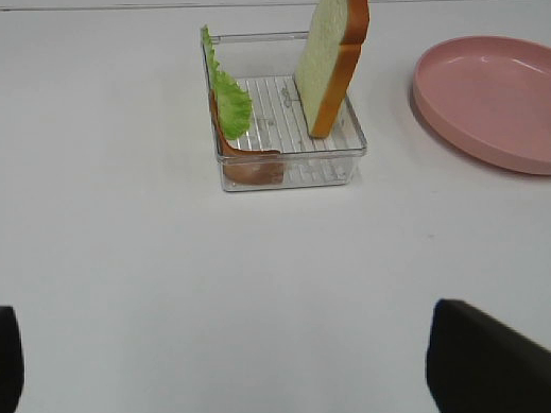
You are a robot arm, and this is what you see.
Robot self-check: advance 19 cm in gripper direction; still short of the lettuce seen at (234,103)? Write 1 for yes and 0 for no.
1
Should the hand be moved left or right to match up with the lettuce seen at (234,103)? Tell me briefly.
It's right for the lettuce seen at (234,103).
